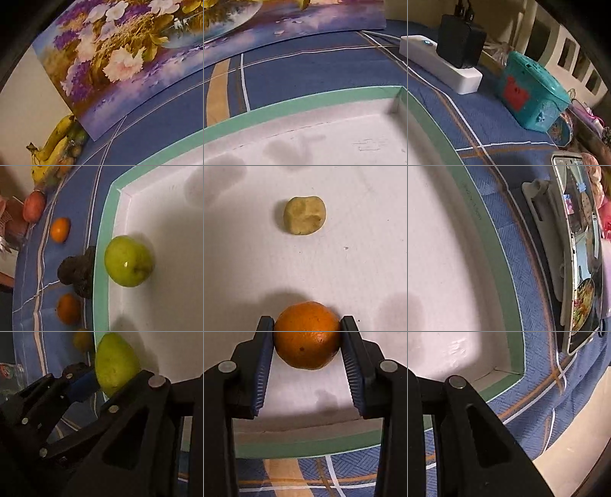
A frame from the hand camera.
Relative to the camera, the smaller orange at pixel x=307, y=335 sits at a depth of 4.1 in.
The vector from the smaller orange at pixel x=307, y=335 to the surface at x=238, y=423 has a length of 3.5 in.
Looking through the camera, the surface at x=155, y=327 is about 5.9 in away.
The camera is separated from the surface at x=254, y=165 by 6.7 in.
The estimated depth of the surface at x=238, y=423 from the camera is 4.9 in.
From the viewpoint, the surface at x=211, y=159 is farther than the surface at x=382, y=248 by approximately 1.7 in.
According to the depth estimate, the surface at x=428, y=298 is 5.0 in from the camera.
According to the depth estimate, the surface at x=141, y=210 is 7.2 in from the camera.
